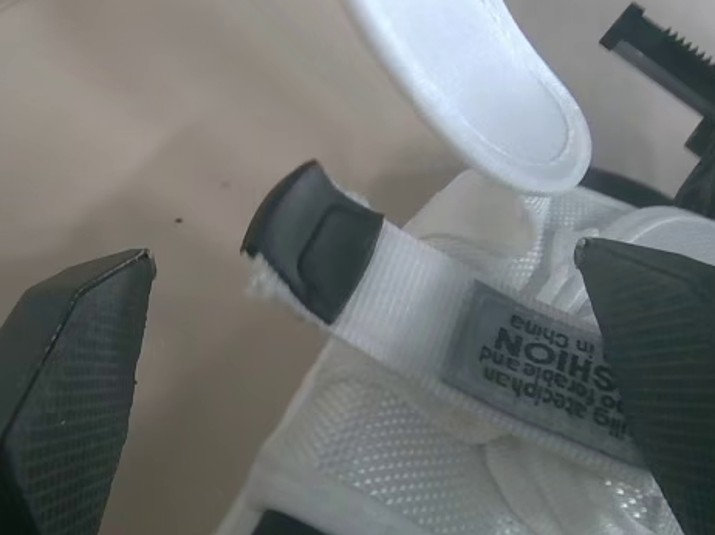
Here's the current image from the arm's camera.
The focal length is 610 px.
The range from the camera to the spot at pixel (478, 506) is 9.5 cm.
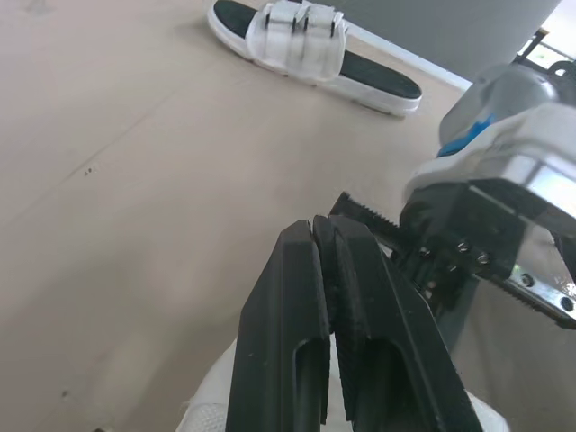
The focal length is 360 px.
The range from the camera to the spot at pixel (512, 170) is 12.1 cm.
